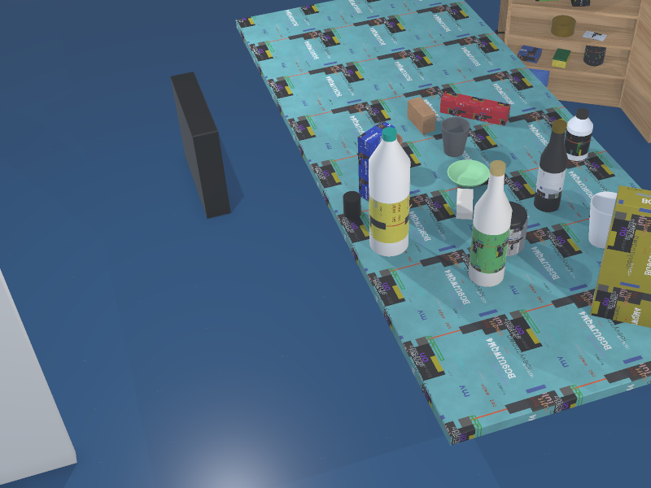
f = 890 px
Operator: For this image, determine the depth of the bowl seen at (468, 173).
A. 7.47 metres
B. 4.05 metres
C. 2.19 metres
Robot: C.
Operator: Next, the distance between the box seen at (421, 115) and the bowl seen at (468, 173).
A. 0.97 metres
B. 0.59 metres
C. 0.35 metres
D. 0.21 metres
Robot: D.
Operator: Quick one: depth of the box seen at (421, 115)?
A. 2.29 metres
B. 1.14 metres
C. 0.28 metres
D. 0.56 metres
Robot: A.
